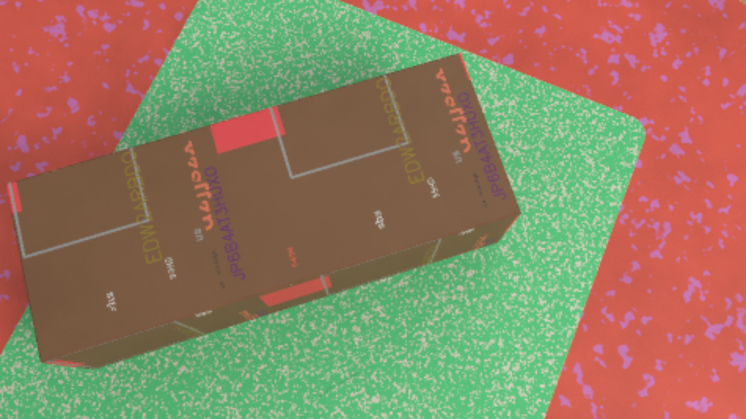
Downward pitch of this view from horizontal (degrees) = 76
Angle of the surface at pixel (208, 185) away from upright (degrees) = 90
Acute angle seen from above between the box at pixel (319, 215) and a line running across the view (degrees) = 18
